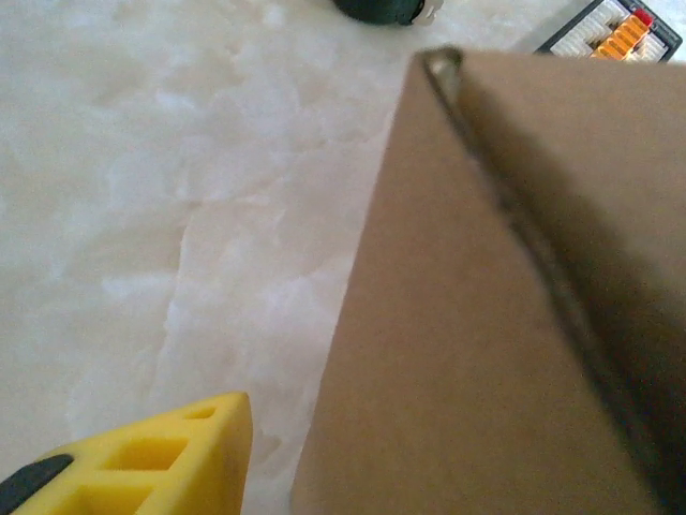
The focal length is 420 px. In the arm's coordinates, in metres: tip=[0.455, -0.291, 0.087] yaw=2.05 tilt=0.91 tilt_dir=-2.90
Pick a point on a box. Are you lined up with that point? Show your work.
Box: pixel (530, 249)
Where the gripper would land if it went straight down: (284, 428)
Offset right in the image ≈ 0.001 m
Offset up in the image ≈ 0.012 m
Image right, in the arm's axes = (cos(yaw), sin(yaw)) = (cos(2.05), sin(2.05)) = (-0.461, 0.887)
Image up, in the arm's axes = (-sin(yaw), cos(yaw)) = (-0.887, -0.461)
Move = offset right * image right + offset up * image up = 0.001 * (-0.461, 0.887) + 0.012 * (-0.887, -0.461) = (-0.011, -0.005) m
Target = tip + move = (0.455, -0.291) + (-0.011, -0.005) = (0.444, -0.296) m
Length of the move = sqrt((-0.011)^2 + (-0.005)^2) = 0.012 m
Lined up (within 0.02 m)? 0.012 < 0.02, so yes
